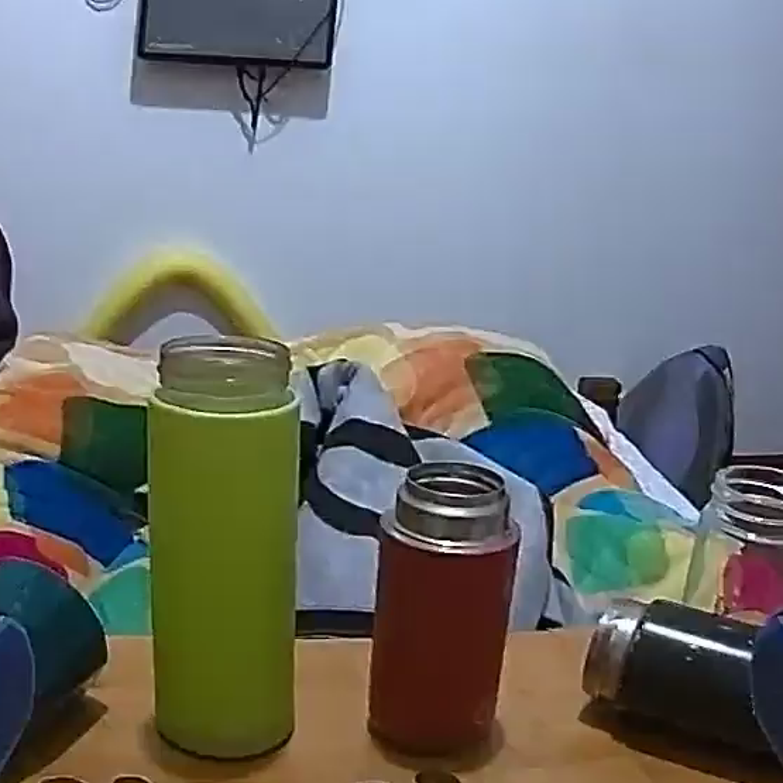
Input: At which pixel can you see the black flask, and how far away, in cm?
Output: (690,669), 37.4 centimeters
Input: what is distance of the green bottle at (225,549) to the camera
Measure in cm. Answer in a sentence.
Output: Seen from the camera, the green bottle at (225,549) lies at a depth of 34.1 centimeters.
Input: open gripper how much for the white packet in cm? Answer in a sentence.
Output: No white packet in view, so I can't say.
